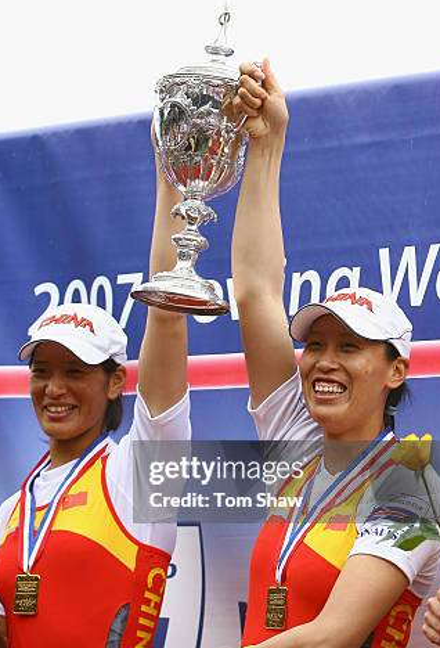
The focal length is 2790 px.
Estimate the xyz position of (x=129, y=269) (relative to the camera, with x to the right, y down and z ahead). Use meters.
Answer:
(-0.22, -0.13, 6.74)

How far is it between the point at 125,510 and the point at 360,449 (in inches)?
21.7

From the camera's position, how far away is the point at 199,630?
6219 millimetres

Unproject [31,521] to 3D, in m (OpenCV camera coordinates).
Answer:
(-0.38, 0.40, 5.66)

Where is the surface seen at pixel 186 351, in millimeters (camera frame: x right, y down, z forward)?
(-68, 54, 5609)

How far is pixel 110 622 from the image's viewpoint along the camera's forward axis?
212 inches

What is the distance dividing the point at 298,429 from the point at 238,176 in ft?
1.72

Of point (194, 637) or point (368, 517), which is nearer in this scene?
point (368, 517)

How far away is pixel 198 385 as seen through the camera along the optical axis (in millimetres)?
6460

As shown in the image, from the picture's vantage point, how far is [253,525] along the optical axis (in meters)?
6.19

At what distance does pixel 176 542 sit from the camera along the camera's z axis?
6.23 meters

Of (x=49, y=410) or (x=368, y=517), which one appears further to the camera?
(x=49, y=410)

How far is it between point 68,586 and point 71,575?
2cm

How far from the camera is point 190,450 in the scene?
5.77 metres

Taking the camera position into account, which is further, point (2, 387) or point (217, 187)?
point (2, 387)

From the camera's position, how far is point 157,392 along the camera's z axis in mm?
5576

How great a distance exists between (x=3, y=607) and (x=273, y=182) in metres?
1.03

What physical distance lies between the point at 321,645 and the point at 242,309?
3.45ft

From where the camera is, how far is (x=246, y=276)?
553 cm

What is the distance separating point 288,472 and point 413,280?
0.74 meters

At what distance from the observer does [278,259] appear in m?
5.60
